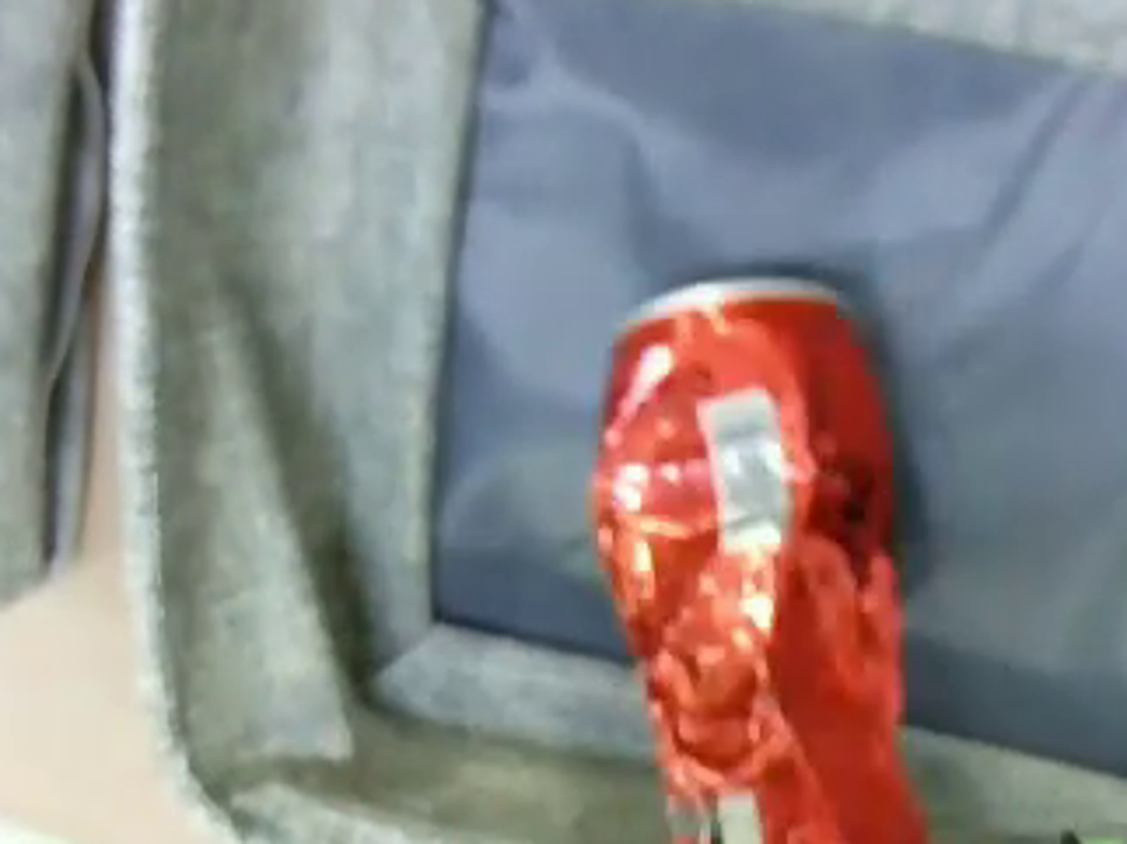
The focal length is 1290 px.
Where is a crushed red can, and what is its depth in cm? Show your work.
Pixel: (743, 488)
Endpoints: (630, 645), (898, 619)
Size in pixels = sqrt((898 - 630)^2 + (645 - 619)^2) = 269 px
Real size ≈ 5.2 cm
Depth = focal length * real size / size in pixels = 1290 * 5.2 / 269 = 24.9 cm
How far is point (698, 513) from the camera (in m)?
0.229
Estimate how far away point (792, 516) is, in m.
0.226
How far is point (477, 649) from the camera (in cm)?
31.5
